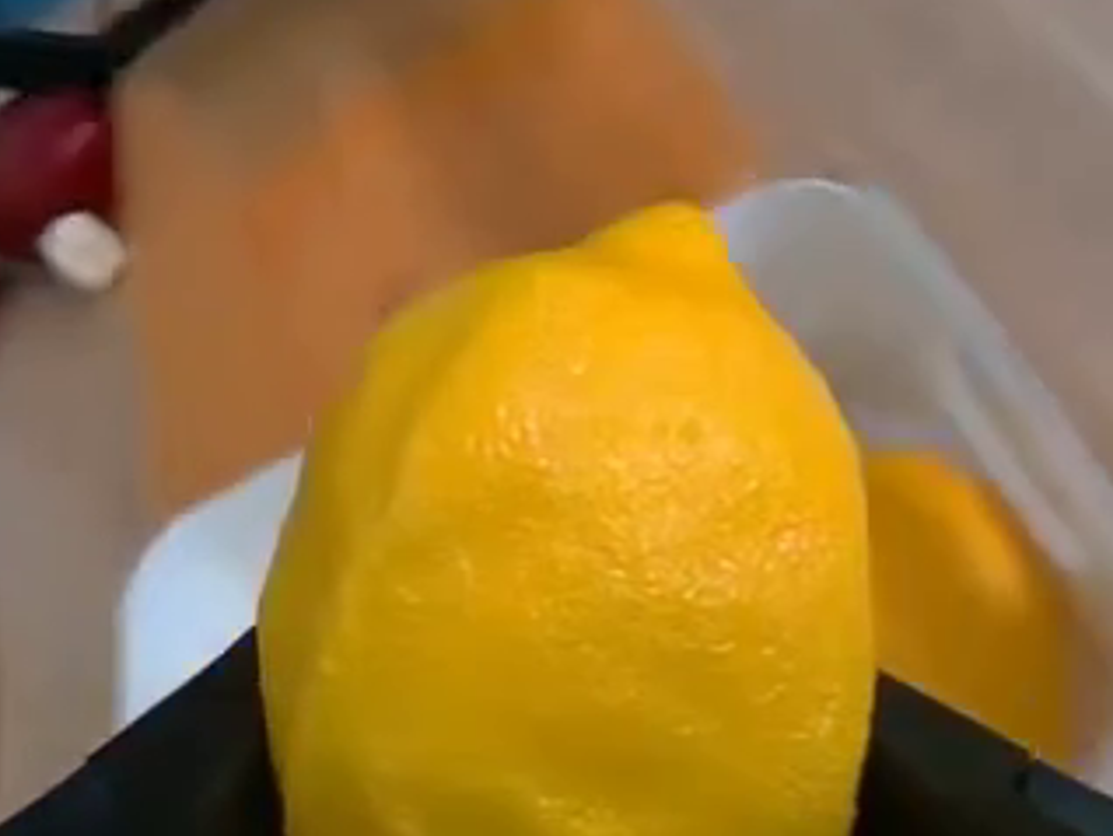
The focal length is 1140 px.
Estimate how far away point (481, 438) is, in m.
0.074
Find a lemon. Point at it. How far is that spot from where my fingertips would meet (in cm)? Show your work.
Where the fingertips would meet: at (558, 670), depth ≈ 10.9 cm
Lemon: at (565, 617), depth ≈ 7.3 cm
Forward = object depth - fingertip depth = 7.3 - 10.9 = -3.6 cm
Right of the fingertips ≈ -0.3 cm
Down from the fingertips ≈ -0.9 cm
Total distance = sqrt(forward^2 + right^2 + down^2) = sqrt((-3.6)^2 + (-0.3)^2 + (-0.9)^2) = 3.7 cm
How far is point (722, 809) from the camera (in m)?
0.074
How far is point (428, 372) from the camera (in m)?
0.077
